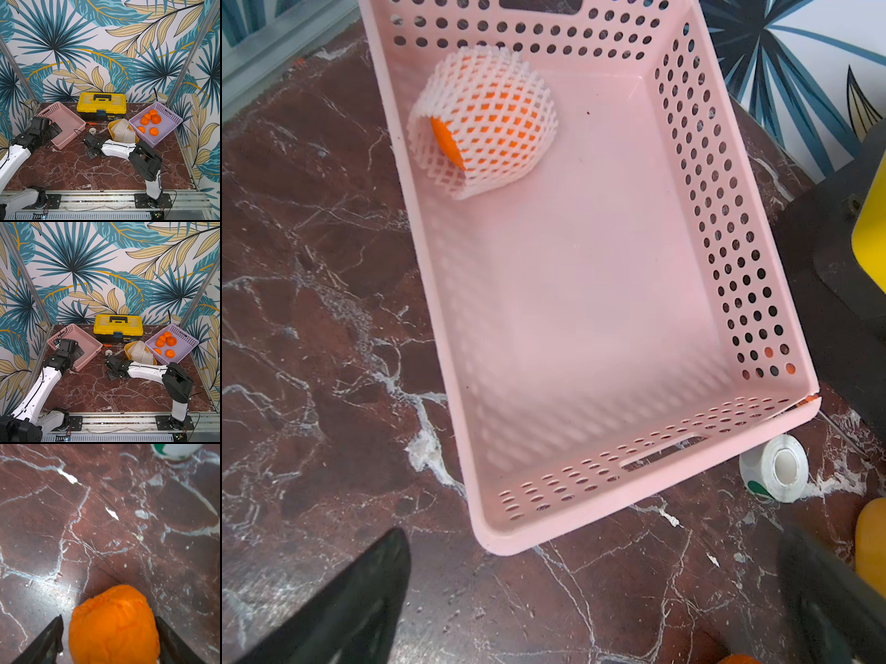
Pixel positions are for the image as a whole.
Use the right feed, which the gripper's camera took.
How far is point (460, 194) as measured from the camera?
0.269 meters

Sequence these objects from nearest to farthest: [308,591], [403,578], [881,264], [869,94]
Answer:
[403,578], [881,264], [308,591], [869,94]

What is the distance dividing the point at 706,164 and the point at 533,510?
0.946 ft

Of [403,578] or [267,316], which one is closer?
[403,578]

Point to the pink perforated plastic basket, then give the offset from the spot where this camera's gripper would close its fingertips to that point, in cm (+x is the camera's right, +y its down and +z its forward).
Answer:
[637,488], offset (3.9, 3.5, 11.8)

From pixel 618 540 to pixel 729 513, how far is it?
109 millimetres

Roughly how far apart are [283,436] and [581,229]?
249 mm

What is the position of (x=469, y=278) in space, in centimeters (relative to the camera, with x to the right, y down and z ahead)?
(-6.2, -3.8, 28.9)

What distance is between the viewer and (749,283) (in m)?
0.290

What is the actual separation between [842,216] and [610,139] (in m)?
0.203

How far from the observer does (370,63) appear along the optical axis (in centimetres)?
30.2

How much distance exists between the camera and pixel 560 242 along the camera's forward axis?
1.029ft

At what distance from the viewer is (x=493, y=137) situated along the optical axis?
0.248 m

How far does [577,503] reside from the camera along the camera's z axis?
0.678 feet

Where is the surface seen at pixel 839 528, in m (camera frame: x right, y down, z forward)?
(0.287, 0.184, 0.342)

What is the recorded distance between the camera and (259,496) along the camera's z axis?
24.0cm

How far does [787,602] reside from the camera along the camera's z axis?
85 millimetres

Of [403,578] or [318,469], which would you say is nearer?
[403,578]
